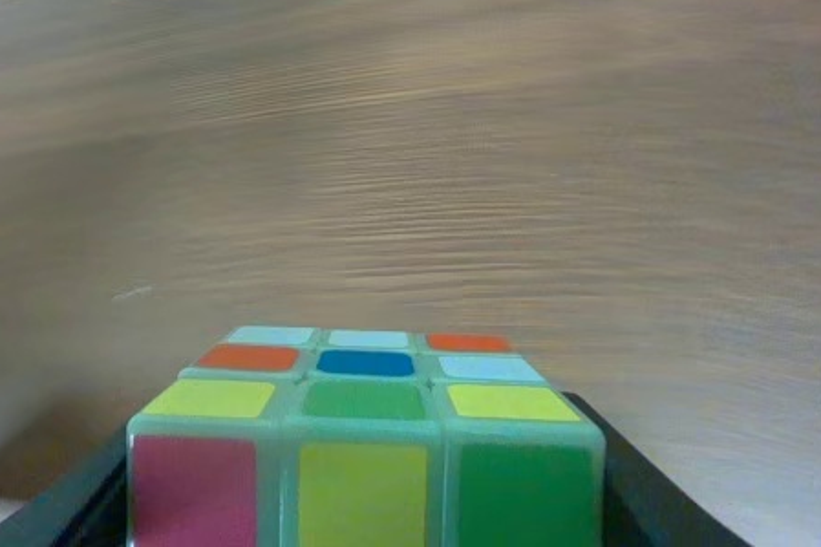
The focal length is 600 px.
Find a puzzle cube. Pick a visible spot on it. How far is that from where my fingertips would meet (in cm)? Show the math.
Where the fingertips would meet: at (339, 433), depth ≈ 9.5 cm
Puzzle cube: at (364, 436), depth ≈ 6.8 cm
Forward = object depth - fingertip depth = 6.8 - 9.5 = -2.7 cm
Right of the fingertips ≈ 0.3 cm
Down from the fingertips ≈ -1.0 cm
Distance = √(forward² + right² + down²) = √((-2.7)² + 0.3² + (-1.0)²) = 2.9 cm
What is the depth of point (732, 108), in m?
0.258
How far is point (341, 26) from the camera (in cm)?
33.2
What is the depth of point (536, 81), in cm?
29.1
